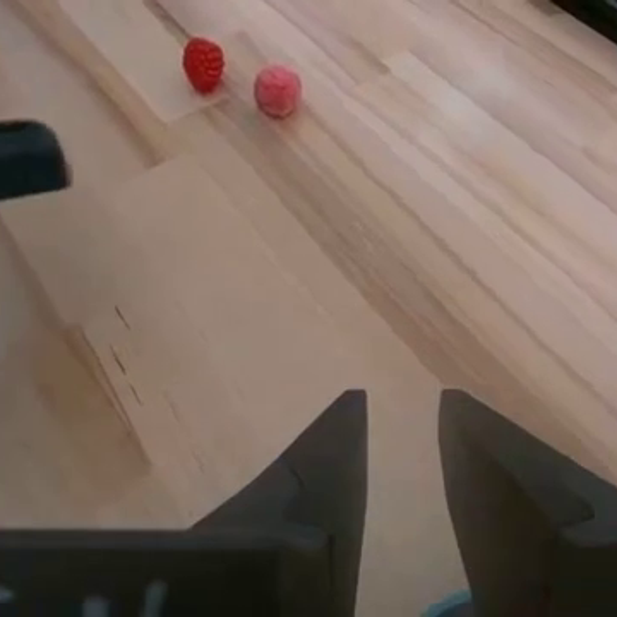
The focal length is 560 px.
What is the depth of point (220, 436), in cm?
21.0
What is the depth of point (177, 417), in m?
0.213
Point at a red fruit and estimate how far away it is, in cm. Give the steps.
Pixel: (203, 57)
Edges: (203, 40), (203, 93)
Size in the image = 93 − 40 = 53 px
Physical size ≈ 2.8 cm
Depth = focal length × physical size ÷ size in the image = 560 × 2.8 ÷ 53 = 29.6 cm
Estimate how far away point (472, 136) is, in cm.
31.4
